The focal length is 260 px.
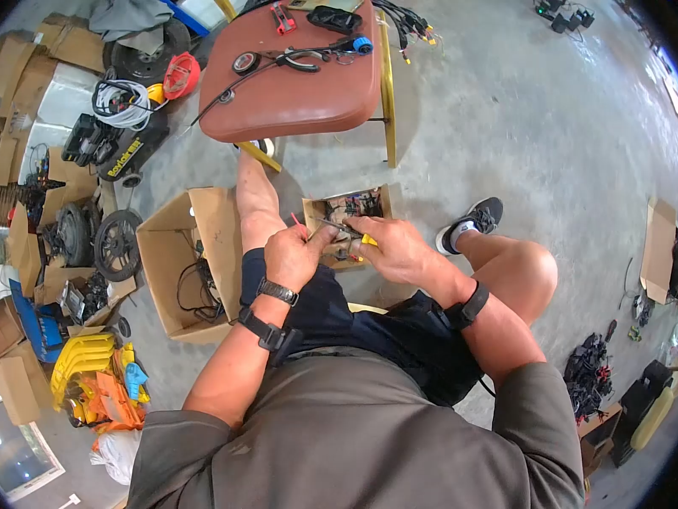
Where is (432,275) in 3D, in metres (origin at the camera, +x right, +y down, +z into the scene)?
(0.121, 0.027, 0.323)

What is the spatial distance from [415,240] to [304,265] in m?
0.158

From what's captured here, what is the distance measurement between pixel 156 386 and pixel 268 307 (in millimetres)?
1647

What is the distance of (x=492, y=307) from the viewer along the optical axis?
0.989 feet

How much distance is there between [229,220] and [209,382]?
542 mm

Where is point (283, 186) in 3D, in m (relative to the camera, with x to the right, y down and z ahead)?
(-0.194, -0.242, 0.882)

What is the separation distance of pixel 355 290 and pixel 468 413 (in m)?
0.723

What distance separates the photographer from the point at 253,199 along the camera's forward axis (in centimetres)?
65.5

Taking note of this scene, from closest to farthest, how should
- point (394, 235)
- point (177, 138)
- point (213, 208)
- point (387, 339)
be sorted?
1. point (394, 235)
2. point (387, 339)
3. point (213, 208)
4. point (177, 138)

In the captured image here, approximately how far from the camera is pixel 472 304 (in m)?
0.299

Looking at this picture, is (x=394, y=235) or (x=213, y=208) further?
(x=213, y=208)

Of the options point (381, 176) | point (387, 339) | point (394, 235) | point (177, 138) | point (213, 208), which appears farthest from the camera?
point (177, 138)

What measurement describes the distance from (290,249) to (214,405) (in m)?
0.242

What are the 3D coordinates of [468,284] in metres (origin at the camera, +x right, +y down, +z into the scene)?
(0.173, 0.039, 0.314)

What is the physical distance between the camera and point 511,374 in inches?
10.13

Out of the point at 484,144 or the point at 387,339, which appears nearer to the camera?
the point at 387,339

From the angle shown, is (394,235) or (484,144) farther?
(484,144)

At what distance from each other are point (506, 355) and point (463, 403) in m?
0.781

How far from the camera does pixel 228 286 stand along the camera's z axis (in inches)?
26.04

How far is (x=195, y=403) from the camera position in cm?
26.1

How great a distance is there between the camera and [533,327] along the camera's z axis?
30.42 inches

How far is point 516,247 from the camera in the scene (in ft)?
1.162

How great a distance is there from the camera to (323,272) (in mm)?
620
